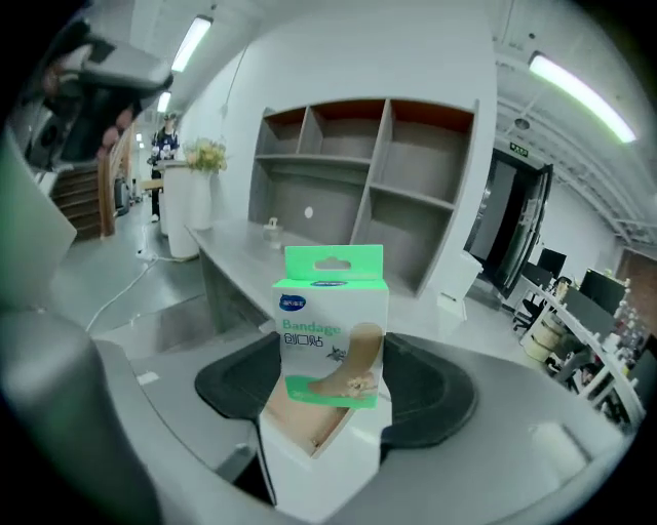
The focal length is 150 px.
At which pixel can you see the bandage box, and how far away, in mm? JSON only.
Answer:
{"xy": [331, 327], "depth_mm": 84}

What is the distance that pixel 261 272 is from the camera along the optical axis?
1.227 ft

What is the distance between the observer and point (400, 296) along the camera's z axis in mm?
417

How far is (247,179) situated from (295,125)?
48.7cm

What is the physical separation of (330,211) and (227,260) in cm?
43.9

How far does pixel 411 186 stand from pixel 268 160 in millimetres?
649

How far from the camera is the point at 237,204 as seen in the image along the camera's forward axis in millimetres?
1015

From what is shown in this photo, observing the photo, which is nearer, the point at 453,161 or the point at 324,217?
the point at 453,161

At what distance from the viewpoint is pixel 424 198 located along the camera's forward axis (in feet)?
1.141

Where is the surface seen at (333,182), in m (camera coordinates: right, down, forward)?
(0.014, -0.320, 0.599)

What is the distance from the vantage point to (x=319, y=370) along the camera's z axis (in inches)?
3.48

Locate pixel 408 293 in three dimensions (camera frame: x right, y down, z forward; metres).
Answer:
(0.240, 0.106, 0.440)

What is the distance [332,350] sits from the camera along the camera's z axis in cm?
8.5

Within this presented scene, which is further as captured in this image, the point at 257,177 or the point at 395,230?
the point at 257,177

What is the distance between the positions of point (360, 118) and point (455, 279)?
951mm

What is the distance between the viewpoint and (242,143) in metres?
0.852

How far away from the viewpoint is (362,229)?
0.510 meters

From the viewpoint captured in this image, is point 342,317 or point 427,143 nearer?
point 342,317
